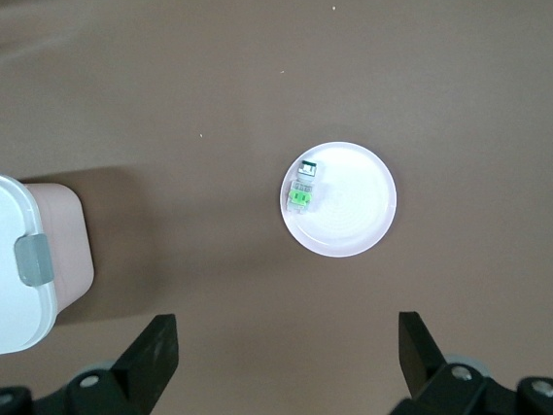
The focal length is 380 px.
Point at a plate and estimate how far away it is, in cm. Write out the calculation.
Location: (348, 215)
Opposite edges: (280, 199), (396, 199)
Size in the image = 396 - 280 = 116 px
Real size ≈ 18.5 cm
Depth = focal length * real size / size in the image = 380 * 18.5 / 116 = 60.6 cm
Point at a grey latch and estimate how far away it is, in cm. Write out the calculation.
Location: (33, 257)
Opposite edges: (29, 235), (39, 285)
Size in the image = sqrt((39 - 29)^2 + (285 - 235)^2) = 51 px
Real size ≈ 6.5 cm
Depth = focal length * real size / size in the image = 380 * 6.5 / 51 = 48.4 cm
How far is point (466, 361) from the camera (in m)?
0.630
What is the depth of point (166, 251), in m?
0.633
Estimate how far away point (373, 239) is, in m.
0.608
